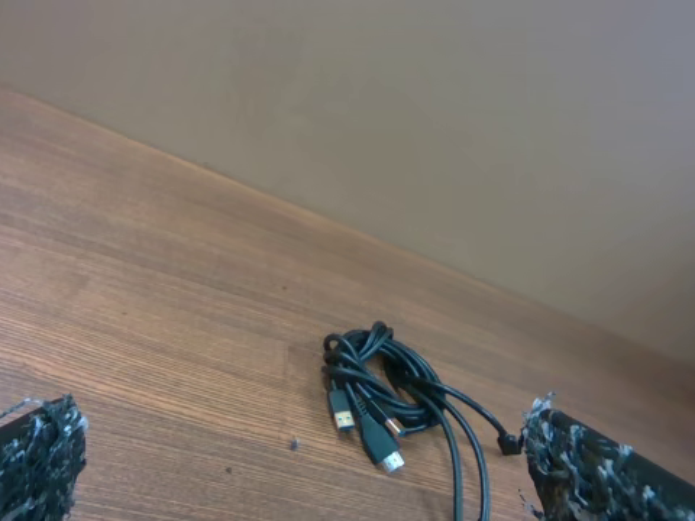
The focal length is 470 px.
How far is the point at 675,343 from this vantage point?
0.813 metres

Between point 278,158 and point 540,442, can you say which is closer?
point 540,442

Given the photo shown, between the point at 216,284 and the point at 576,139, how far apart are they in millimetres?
492

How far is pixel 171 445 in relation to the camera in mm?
264

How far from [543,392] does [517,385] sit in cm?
3.8

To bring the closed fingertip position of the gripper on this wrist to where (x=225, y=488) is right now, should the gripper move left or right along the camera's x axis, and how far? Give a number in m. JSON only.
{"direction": "left", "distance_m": 0.061}

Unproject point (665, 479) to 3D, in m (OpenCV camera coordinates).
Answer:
(0.044, 0.031, 0.069)

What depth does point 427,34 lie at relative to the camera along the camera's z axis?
0.541 metres

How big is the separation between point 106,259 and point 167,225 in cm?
9.0

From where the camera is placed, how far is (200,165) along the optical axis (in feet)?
1.929

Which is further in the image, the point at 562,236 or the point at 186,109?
the point at 562,236

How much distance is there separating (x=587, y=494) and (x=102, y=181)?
48.4cm

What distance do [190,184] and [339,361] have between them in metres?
0.298

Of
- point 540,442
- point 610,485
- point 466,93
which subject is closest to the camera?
point 610,485

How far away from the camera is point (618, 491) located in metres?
0.072

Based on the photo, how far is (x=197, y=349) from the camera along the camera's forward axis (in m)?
0.332

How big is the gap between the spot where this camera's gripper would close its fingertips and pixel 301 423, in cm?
24.4

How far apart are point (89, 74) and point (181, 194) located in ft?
0.621

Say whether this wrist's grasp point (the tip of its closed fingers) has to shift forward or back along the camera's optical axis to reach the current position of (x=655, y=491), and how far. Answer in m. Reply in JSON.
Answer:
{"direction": "back", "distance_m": 0.028}

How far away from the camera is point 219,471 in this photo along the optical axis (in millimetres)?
265

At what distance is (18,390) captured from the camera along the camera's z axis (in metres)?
0.244

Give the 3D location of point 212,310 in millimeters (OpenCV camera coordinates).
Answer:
(-111, 41, 375)

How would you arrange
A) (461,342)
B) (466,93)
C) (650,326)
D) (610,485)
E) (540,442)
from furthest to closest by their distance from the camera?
(650,326) → (466,93) → (461,342) → (540,442) → (610,485)

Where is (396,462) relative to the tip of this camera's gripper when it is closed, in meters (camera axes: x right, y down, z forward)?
(0.040, 0.104, 0.228)

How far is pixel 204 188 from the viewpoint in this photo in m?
0.542

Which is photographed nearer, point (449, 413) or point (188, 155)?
point (449, 413)

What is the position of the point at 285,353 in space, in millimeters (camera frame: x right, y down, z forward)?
(-50, 75, 375)
